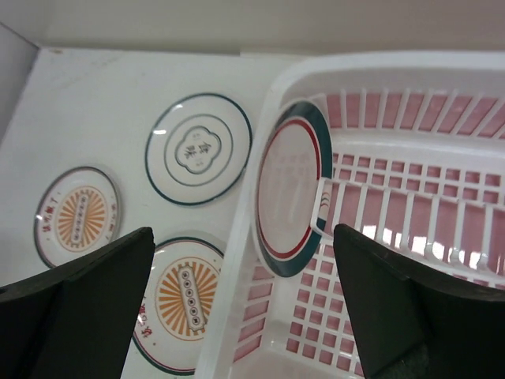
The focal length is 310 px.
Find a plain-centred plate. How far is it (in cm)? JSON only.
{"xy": [297, 158], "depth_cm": 35.0}
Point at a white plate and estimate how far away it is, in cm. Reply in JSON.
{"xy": [170, 325], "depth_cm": 43.2}
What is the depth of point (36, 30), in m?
0.621
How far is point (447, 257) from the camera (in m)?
0.339
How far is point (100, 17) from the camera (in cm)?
51.9
